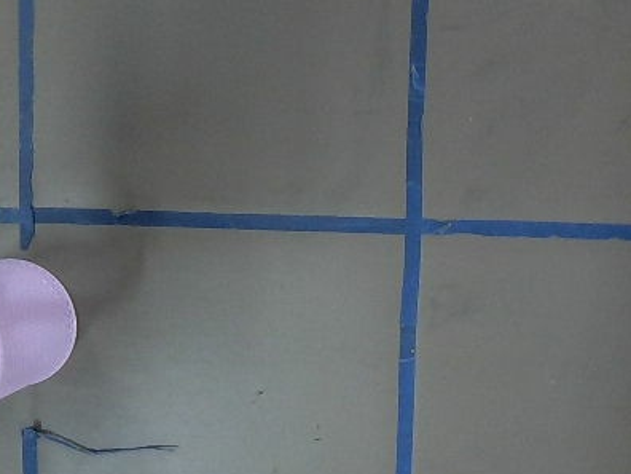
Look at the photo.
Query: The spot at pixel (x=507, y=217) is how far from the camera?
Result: I'd estimate 448mm.
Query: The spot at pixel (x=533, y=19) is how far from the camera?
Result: I'd estimate 440mm.
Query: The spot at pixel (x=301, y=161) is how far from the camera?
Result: I'd estimate 461mm.
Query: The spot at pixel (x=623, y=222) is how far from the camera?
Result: I'd estimate 439mm.
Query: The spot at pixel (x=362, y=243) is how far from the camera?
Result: I'd estimate 459mm.
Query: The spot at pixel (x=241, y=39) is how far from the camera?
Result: I'd estimate 462mm.
